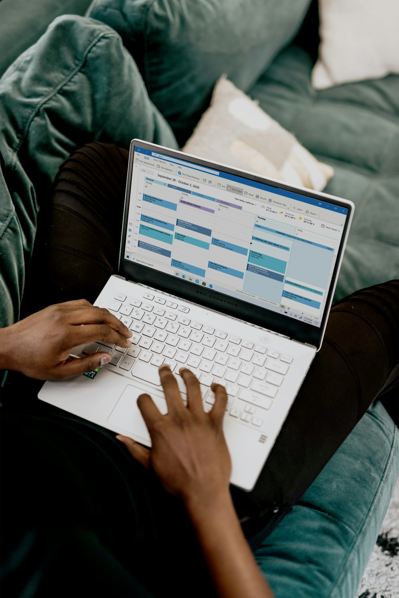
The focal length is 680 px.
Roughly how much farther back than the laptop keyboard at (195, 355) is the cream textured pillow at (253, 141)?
37 cm

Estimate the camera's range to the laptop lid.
93 cm

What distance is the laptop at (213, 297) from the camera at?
98 cm

